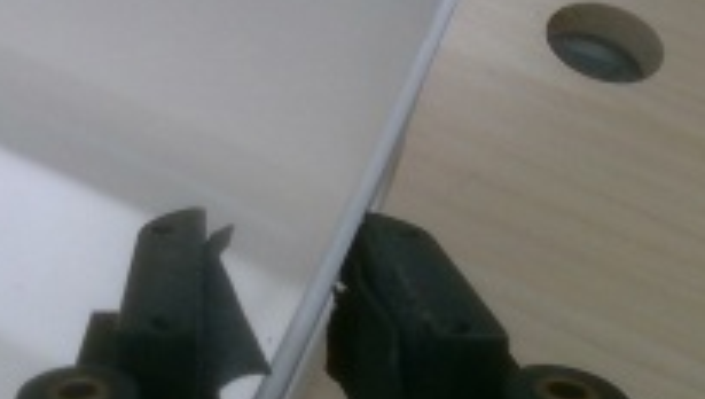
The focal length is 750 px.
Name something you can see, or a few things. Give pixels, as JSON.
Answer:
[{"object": "bin wall", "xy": [376, 139]}]

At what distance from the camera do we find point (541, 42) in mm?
347

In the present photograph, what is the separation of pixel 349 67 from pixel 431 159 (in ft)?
0.302

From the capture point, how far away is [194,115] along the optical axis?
9.88 inches

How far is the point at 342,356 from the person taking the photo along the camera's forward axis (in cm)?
9.4

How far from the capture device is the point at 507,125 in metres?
0.317

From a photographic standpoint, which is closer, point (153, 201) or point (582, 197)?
point (153, 201)

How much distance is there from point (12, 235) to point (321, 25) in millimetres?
132

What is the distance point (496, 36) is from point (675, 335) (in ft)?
0.475

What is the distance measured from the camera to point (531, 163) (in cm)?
30.7

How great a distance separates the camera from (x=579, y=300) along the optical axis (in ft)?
0.902

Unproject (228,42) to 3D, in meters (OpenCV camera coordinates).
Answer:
(-0.039, -0.048, 0.230)

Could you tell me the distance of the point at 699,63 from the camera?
1.154ft

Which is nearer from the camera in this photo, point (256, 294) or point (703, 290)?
point (256, 294)

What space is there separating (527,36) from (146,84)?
17.7 centimetres

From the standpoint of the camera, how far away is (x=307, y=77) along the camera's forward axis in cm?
22.7

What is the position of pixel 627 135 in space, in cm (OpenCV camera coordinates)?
(10.6, -2.5, 32.2)

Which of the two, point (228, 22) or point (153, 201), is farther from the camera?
point (153, 201)
